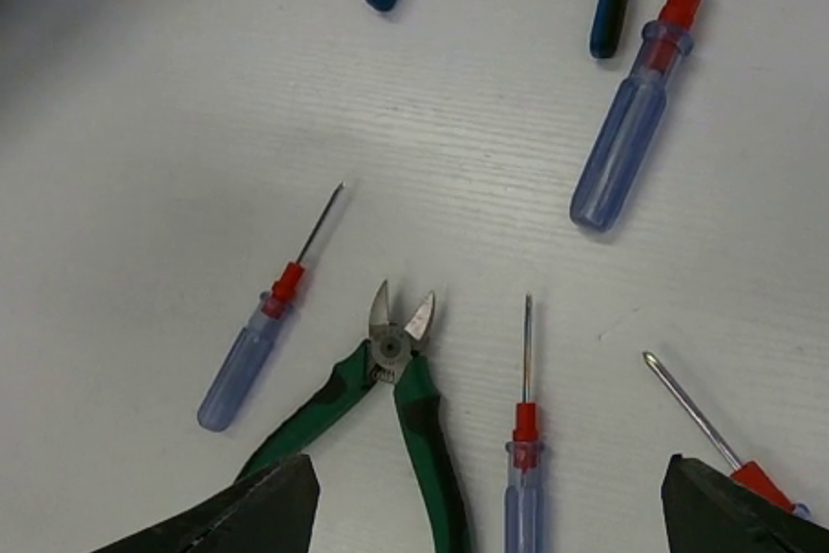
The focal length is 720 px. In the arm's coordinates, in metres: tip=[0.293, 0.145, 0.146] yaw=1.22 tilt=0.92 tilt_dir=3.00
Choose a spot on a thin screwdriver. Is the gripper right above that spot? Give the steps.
Thin screwdriver: pixel (254, 345)
Going straight down, the gripper lands at: (585, 436)
Offset right in the picture ≈ -0.146 m
Offset up in the picture ≈ 0.039 m
Picture right, in the arm's axes = (cos(yaw), sin(yaw)) = (cos(1.22), sin(1.22)) = (0.344, 0.939)
Picture up, in the arm's axes = (-sin(yaw), cos(yaw)) = (-0.939, 0.344)
Move = offset right * picture right + offset up * picture up = -0.146 * (0.344, 0.939) + 0.039 * (-0.939, 0.344) = (-0.087, -0.124) m
New position = tip + move = (0.293, 0.145) + (-0.087, -0.124) = (0.206, 0.021) m
Distance to move = sqrt((-0.087)^2 + (-0.124)^2) = 0.151 m
Lined up (within 0.02 m)? 0.151 >= 0.02, so no
